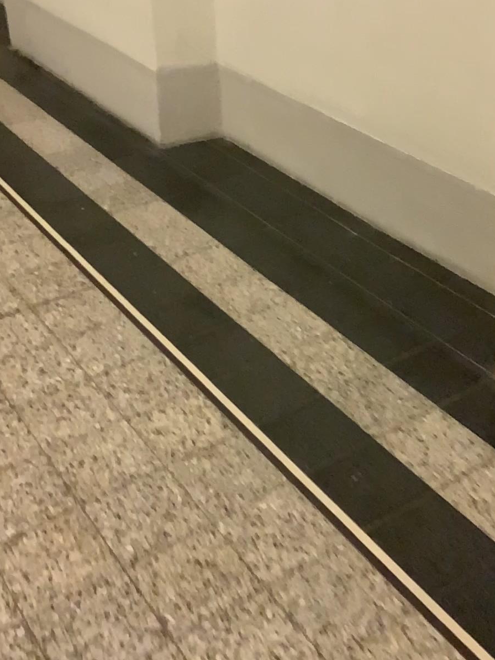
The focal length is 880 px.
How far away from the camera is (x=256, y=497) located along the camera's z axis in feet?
6.29

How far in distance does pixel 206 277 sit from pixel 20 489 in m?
0.95

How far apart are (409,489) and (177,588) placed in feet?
1.78

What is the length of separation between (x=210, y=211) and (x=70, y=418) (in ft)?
3.72

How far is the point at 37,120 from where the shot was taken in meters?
3.80

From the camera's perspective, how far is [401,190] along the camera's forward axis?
2.75 m

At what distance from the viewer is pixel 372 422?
2102 mm

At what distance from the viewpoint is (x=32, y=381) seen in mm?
2279

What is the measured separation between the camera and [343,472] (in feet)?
6.44

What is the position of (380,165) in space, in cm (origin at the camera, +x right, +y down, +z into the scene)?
(43, -53, 281)

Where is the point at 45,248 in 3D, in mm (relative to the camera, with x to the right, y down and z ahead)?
(-651, -262, 2860)

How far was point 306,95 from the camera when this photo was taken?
3.04 m

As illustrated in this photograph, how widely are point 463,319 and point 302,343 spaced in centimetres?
47

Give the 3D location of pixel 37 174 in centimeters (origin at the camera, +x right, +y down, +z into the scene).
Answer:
(-79, -59, 334)

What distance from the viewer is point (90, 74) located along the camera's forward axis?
397 centimetres

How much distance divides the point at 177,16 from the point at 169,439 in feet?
6.01

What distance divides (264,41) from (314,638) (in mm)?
2222

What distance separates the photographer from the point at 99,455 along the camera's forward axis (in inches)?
80.4
